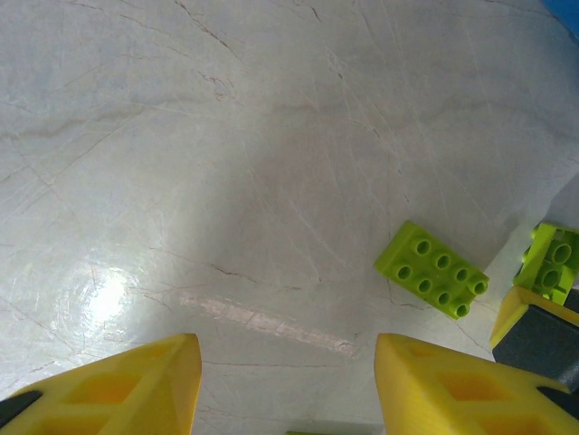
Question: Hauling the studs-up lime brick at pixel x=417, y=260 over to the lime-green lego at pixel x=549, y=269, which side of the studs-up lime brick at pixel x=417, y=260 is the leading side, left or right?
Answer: right

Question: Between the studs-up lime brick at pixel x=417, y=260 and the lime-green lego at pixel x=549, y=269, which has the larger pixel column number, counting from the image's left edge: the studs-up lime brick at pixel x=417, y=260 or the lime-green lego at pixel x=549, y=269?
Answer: the lime-green lego

